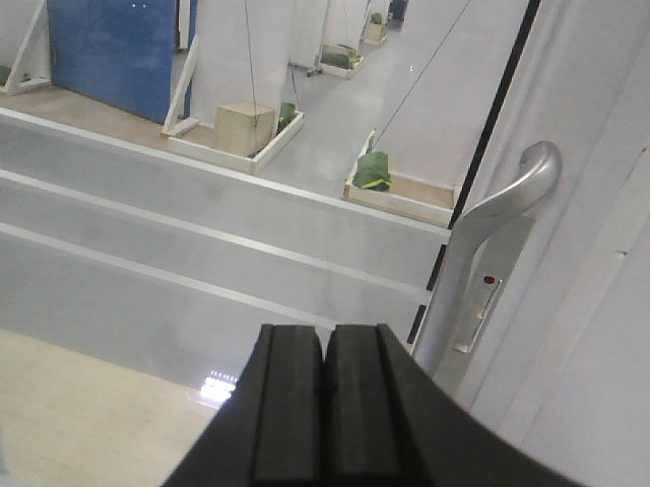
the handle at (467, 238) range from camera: 37cm
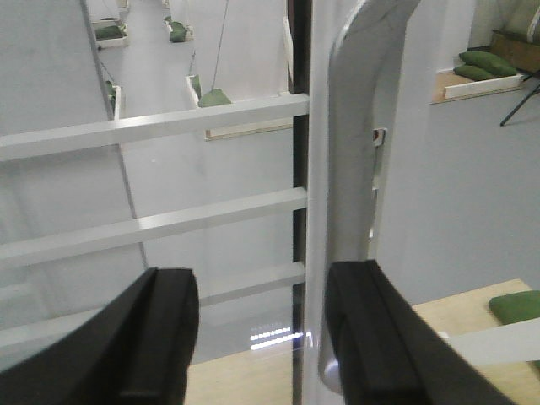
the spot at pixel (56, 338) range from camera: 29cm
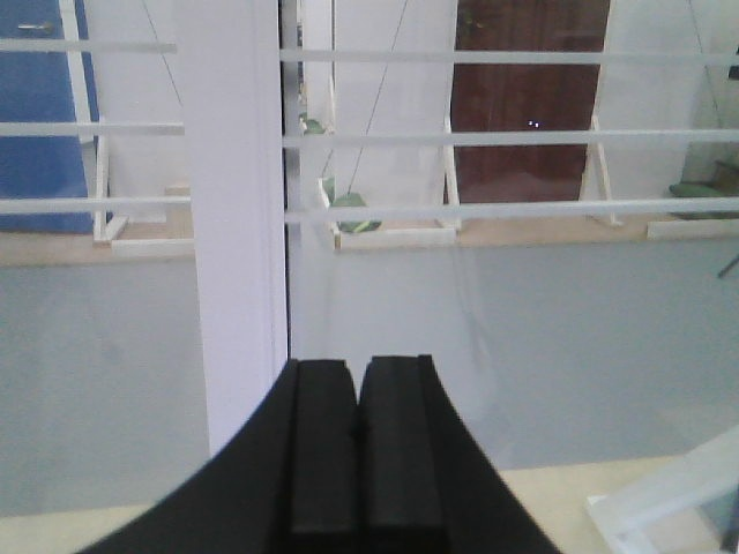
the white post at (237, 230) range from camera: 49cm
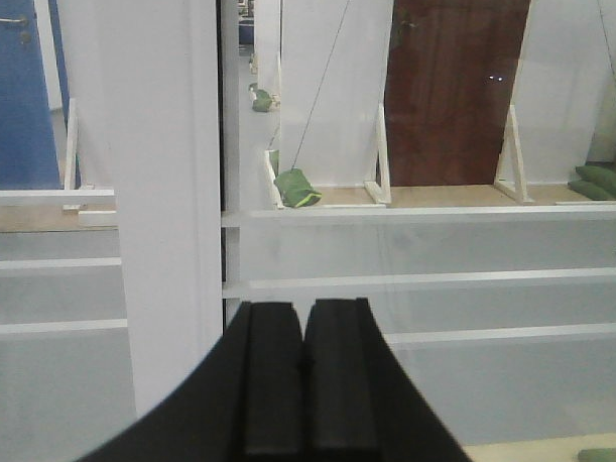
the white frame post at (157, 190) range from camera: 38cm
